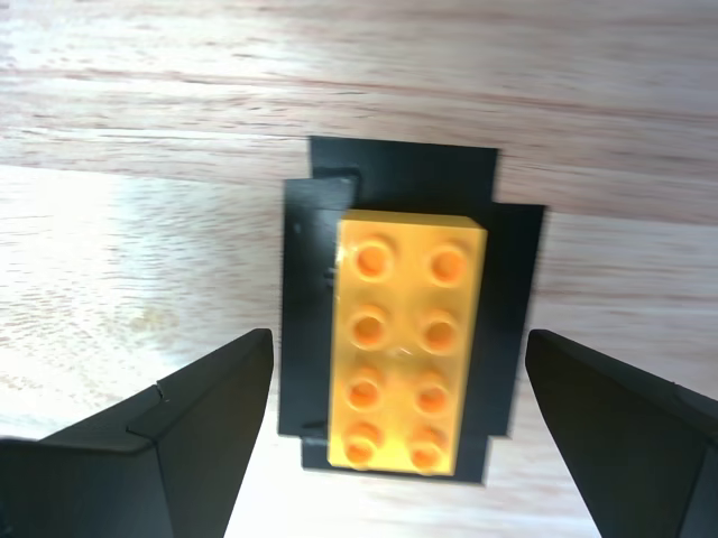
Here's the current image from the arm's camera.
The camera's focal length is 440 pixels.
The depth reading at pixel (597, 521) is 8.2 centimeters.
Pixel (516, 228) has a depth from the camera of 12.3 centimeters.
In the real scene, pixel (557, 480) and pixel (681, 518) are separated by 9.0 centimeters, point to point.
